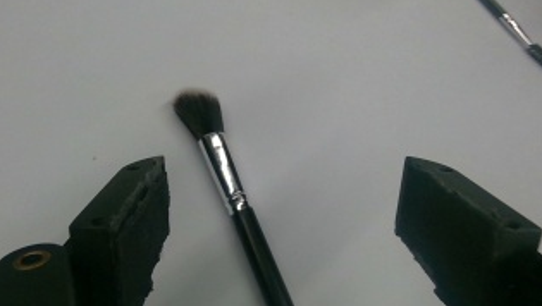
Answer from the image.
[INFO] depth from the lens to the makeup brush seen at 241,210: 8in
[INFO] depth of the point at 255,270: 7in
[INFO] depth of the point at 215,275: 7in
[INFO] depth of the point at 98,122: 8in
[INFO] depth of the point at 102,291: 3in
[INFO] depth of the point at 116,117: 8in
